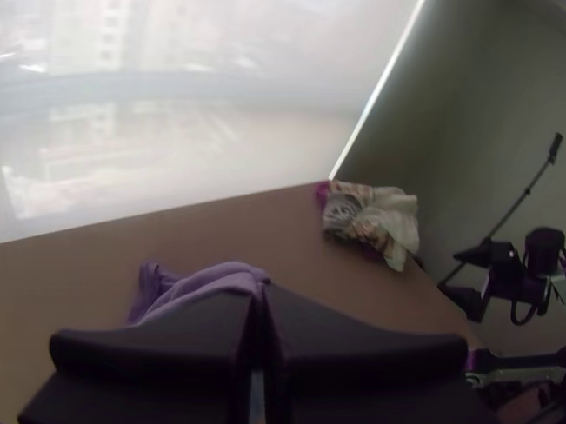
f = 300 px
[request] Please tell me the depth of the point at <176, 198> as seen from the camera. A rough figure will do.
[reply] The depth is 0.93 meters.
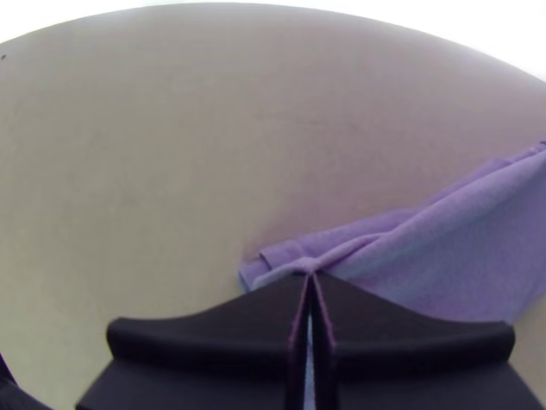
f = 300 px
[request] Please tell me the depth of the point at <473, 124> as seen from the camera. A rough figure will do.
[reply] The depth is 0.27 meters.
